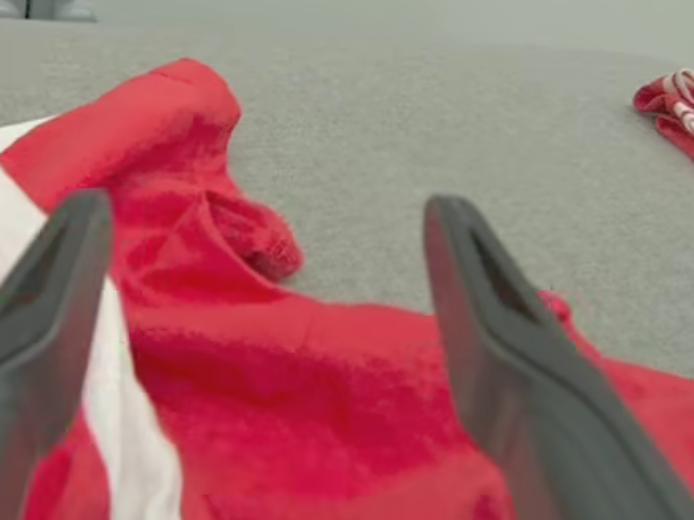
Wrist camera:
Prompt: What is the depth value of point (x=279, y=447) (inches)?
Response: 8.3 in

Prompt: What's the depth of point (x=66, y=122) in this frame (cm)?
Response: 24.3 cm

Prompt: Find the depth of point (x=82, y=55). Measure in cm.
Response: 34.9 cm

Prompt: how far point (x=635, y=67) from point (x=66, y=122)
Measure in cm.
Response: 46.8 cm

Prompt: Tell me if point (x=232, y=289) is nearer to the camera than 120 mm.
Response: no

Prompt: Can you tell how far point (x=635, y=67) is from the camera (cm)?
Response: 58.6 cm

